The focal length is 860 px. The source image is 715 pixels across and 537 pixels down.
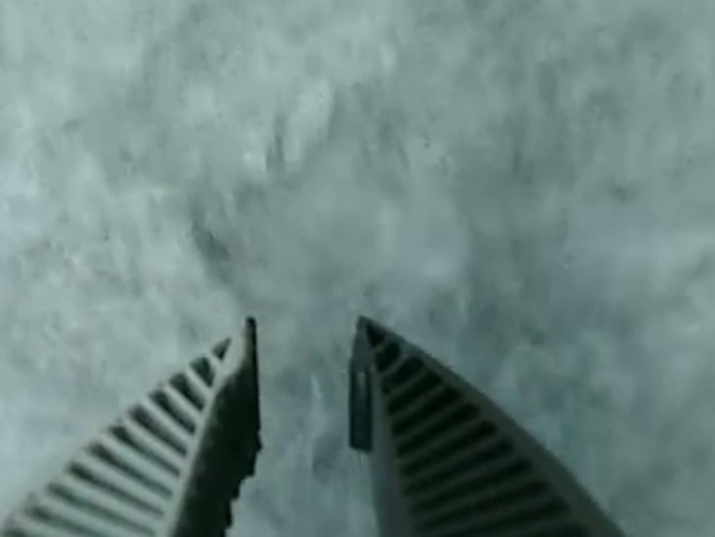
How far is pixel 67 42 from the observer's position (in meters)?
0.168

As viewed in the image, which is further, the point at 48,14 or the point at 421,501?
the point at 48,14

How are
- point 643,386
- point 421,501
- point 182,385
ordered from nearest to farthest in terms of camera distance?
point 421,501
point 182,385
point 643,386

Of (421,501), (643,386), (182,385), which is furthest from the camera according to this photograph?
(643,386)

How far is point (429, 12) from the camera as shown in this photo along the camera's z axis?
0.161m

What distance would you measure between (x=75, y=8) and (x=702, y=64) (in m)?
0.120

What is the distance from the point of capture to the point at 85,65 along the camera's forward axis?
0.167 metres

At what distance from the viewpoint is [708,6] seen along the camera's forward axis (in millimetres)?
154

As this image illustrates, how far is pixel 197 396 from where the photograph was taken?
0.373 feet

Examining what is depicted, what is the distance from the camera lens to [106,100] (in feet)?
0.541

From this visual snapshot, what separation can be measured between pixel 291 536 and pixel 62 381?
4.9 centimetres

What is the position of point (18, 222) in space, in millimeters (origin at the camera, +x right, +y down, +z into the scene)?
(-64, -9, 162)

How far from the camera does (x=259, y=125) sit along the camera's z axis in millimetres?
160

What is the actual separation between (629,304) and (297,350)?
5.6cm

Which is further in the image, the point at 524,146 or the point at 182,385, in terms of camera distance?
the point at 524,146

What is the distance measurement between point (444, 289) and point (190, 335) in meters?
0.046

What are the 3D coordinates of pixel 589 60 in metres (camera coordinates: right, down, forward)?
(0.042, -0.038, 0.155)

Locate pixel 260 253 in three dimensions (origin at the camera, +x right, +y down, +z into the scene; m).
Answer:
(-0.017, -0.003, 0.156)

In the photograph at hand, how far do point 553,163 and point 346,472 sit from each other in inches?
2.52

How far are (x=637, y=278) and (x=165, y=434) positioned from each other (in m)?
0.083

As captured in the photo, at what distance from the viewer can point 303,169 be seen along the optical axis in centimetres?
15.8

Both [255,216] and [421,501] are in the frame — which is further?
[255,216]

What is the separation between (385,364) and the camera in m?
0.121
